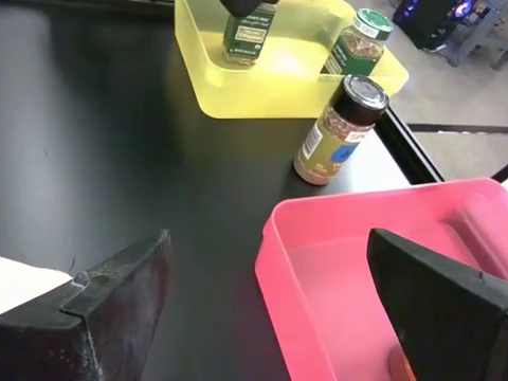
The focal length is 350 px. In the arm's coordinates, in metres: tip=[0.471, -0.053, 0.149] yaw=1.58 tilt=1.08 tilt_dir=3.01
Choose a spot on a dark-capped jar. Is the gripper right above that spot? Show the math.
Dark-capped jar: at (341, 130)
Going straight down, the gripper lands at: (199, 363)
Offset right in the picture ≈ 0.095 m
Offset up in the picture ≈ 0.170 m
Picture right, in the arm's axes = (cos(yaw), sin(yaw)) = (cos(1.58), sin(1.58)) = (-0.009, 1.000)
Picture up, in the arm's axes = (-sin(yaw), cos(yaw)) = (-1.000, -0.009)
Move = offset right × picture right + offset up × picture up = 0.095 × (-0.009, 1.000) + 0.170 × (-1.000, -0.009) = (-0.171, 0.093) m
Goal = tip + move = (0.471, -0.053) + (-0.171, 0.093) = (0.300, 0.040) m
Length of the move = √((-0.171)² + 0.093²) = 0.195 m
Lined up (within 0.02 m)? 0.195 ≥ 0.02, so no
